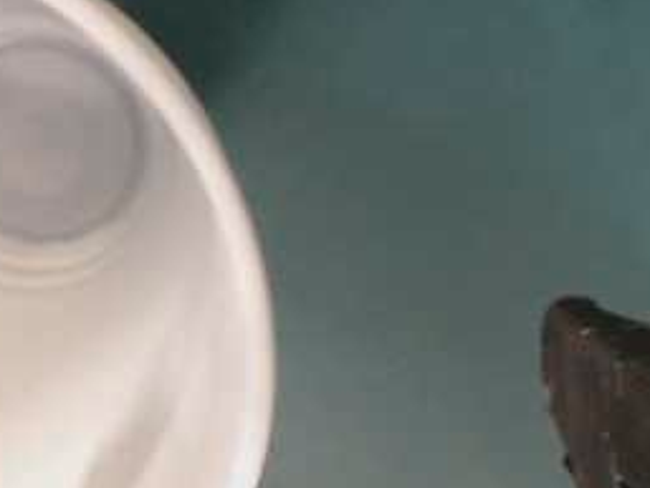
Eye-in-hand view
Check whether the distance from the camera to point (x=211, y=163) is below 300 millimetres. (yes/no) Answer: Yes
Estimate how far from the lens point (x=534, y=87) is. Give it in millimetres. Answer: 207 millimetres
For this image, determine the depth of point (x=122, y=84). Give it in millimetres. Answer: 210 millimetres
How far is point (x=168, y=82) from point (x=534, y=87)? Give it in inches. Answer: 3.2 inches
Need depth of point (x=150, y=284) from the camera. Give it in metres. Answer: 0.213 metres
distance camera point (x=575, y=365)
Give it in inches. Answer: 4.7 inches
